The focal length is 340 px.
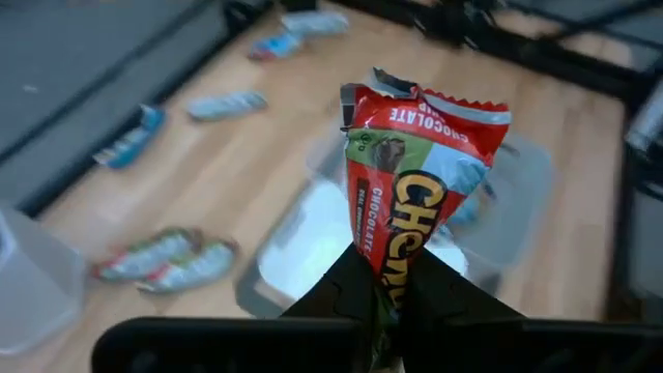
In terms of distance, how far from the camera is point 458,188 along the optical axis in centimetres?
7.9

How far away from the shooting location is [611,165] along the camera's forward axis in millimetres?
547

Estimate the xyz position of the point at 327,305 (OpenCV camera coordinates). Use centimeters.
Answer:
(-0.1, 2.1, 6.2)

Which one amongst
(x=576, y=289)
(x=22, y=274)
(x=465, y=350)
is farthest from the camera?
(x=576, y=289)

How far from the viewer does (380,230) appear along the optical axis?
8.2cm

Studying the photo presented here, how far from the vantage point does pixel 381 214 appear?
8.1 cm

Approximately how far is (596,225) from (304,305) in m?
0.579

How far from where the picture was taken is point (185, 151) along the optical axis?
0.525m

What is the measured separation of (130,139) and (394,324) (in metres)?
0.550

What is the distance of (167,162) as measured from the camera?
0.514m

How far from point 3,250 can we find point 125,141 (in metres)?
0.251

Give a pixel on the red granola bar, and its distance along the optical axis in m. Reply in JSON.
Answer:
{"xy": [415, 197], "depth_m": 0.079}

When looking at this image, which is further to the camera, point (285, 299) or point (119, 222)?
point (119, 222)

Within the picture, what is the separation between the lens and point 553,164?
54.3 centimetres

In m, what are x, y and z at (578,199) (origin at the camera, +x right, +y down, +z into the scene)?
(0.375, 0.015, 0.511)

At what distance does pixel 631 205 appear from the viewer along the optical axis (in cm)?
50.6

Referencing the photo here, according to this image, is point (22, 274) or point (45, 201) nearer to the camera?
point (22, 274)

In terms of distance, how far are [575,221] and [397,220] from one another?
534 mm
